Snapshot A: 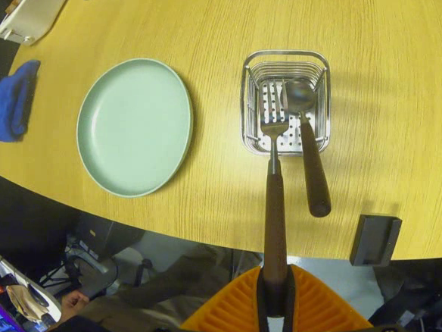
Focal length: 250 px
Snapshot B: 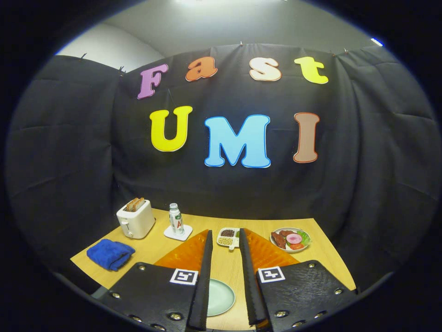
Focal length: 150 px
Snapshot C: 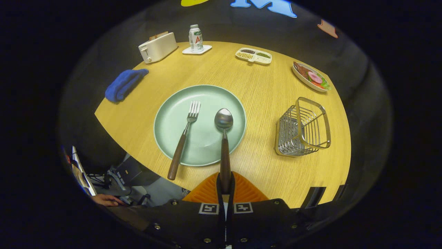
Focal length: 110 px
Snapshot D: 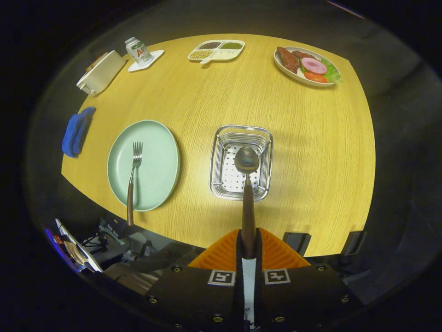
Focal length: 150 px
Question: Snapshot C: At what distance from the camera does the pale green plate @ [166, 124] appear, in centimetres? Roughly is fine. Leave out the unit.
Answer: 25

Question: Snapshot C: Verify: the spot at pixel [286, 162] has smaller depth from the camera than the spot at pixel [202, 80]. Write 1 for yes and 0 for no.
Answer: 1

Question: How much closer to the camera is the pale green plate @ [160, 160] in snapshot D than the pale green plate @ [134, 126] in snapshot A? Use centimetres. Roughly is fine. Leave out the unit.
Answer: 5

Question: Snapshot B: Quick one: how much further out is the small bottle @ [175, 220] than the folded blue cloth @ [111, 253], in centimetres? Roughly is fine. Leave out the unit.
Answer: 29

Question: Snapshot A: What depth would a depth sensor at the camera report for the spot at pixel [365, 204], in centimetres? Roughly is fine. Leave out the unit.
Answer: 27

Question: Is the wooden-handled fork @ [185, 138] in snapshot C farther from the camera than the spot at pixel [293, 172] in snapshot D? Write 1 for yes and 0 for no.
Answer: 0

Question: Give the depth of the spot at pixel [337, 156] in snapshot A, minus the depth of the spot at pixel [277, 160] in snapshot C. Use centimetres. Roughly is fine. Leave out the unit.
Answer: 6

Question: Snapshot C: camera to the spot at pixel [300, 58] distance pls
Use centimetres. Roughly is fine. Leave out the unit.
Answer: 44

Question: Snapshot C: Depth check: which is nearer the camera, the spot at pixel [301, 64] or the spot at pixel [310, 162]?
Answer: spot at pixel [310, 162]

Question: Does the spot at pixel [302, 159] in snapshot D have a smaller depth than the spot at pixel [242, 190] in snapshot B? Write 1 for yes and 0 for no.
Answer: 1

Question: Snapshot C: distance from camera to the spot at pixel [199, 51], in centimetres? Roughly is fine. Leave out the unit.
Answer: 42

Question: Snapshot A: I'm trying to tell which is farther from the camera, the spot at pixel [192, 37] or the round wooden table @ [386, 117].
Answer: spot at pixel [192, 37]

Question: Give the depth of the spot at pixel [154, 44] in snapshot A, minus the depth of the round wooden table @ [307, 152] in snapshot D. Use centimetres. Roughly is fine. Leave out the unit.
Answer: 8

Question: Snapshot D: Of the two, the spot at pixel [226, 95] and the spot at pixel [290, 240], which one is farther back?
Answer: spot at pixel [226, 95]

